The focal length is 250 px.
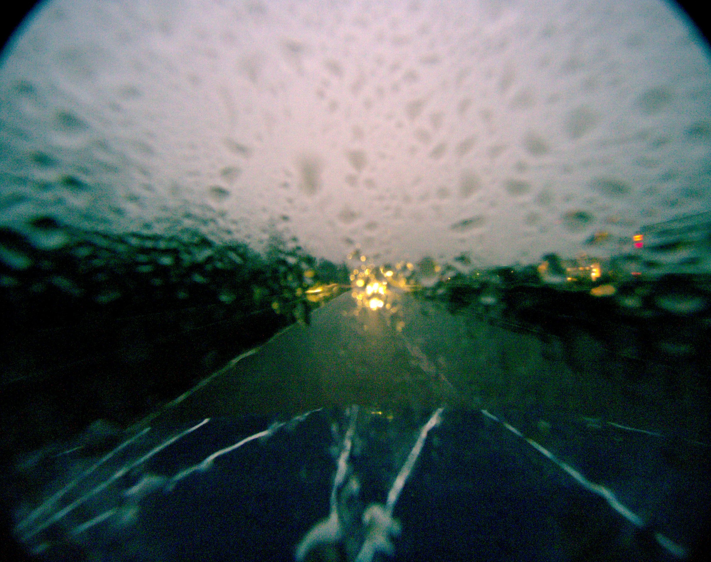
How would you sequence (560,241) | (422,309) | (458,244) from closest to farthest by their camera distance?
(560,241), (458,244), (422,309)

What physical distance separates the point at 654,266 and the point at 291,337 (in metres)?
92.1

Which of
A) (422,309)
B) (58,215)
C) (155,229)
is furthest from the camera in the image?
(422,309)

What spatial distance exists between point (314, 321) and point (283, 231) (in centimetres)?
1492

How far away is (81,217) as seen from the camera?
24.5ft

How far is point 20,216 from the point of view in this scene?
708 centimetres

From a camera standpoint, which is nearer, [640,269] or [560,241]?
[560,241]

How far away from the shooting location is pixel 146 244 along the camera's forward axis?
11.4 metres

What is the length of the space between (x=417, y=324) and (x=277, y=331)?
16.8 ft

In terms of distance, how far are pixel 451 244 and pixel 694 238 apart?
276 ft

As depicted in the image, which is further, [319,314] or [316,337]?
[319,314]

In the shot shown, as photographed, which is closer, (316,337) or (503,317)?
(316,337)

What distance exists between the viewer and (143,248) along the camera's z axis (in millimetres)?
13667

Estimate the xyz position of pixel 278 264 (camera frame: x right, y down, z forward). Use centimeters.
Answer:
(-708, -174, 2242)

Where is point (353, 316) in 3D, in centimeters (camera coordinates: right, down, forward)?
(-14, 159, 1199)

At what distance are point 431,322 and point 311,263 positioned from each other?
2817 centimetres

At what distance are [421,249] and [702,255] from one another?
273ft

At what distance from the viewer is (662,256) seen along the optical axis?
5878cm

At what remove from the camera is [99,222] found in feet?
26.4

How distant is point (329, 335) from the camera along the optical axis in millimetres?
8029

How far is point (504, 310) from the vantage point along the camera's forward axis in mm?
10824

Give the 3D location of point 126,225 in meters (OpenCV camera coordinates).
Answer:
(-7.90, -1.99, 8.56)

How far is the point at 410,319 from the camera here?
1105cm
